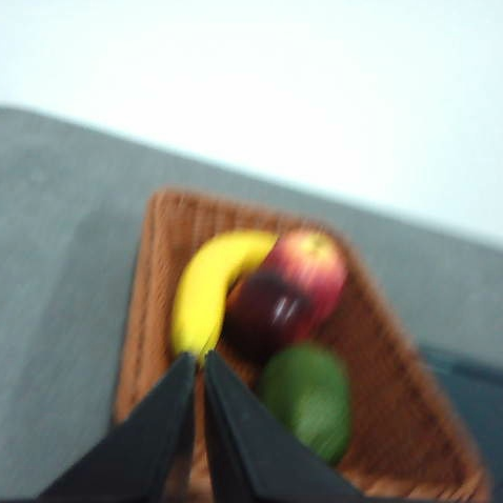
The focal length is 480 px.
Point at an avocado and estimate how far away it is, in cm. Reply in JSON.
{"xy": [309, 398], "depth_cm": 26.5}
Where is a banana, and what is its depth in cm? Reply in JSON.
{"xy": [207, 288], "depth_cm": 35.0}
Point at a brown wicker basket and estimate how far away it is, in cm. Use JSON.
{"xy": [413, 418], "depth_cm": 29.5}
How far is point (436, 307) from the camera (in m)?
0.56
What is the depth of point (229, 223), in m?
0.46
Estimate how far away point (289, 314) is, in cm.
33.1
